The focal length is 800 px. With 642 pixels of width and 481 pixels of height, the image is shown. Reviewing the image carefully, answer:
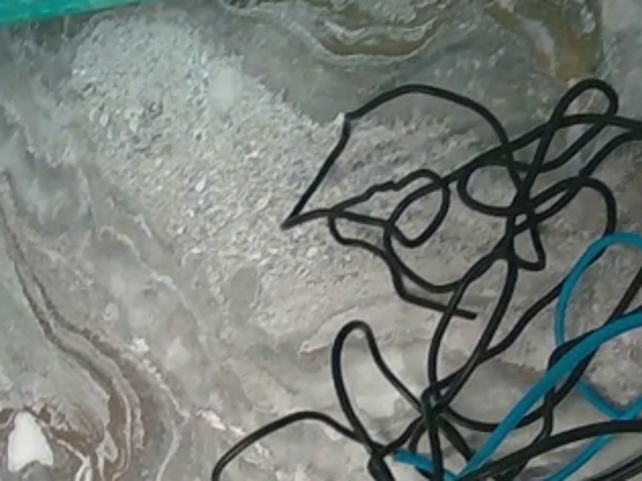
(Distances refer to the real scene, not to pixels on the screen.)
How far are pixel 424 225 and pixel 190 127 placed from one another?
0.261 feet

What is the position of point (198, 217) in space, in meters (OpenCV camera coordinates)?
(-0.032, -0.006, 0.221)

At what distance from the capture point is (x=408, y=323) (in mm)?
180

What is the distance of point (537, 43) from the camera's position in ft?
0.55

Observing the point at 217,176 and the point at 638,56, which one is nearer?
the point at 638,56

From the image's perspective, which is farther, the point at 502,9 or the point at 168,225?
the point at 168,225

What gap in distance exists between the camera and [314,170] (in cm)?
19.9

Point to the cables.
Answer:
[539,371]

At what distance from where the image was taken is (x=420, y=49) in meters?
0.18

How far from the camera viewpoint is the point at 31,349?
0.26 meters

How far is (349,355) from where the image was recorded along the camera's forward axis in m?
0.19

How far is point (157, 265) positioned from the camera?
228mm

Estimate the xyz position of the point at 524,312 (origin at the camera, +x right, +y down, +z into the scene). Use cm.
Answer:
(4.3, 1.5, 16.4)

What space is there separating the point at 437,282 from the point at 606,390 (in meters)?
0.04

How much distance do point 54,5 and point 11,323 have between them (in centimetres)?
10.0

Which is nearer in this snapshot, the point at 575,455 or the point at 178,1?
the point at 575,455

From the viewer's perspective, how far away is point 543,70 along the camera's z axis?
0.544ft
